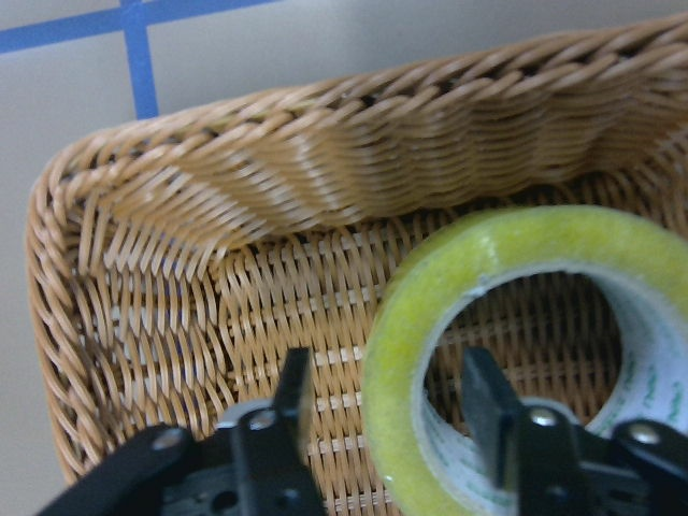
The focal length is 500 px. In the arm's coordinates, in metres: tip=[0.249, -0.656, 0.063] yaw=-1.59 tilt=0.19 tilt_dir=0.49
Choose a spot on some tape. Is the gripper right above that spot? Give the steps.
Tape: at (516, 242)
Where the gripper would land: (388, 378)
Error right in the image ≈ 0.037 m
Error up in the image ≈ 0.043 m
Image right, in the arm's axes = (cos(yaw), sin(yaw)) = (cos(-1.59), sin(-1.59)) = (-0.019, -1.000)
Image up, in the arm's axes = (-sin(yaw), cos(yaw)) = (1.000, -0.019)
Move = error right · image right + error up · image up = 0.037 · (-0.019, -1.000) + 0.043 · (1.000, -0.019) = (0.042, -0.038) m
Goal = tip + move = (0.249, -0.656) + (0.042, -0.038) = (0.291, -0.694) m
Distance to move = √(0.042² + (-0.038)²) = 0.057 m
Lined up (within 0.02 m)? 0.057 ≥ 0.02, so no
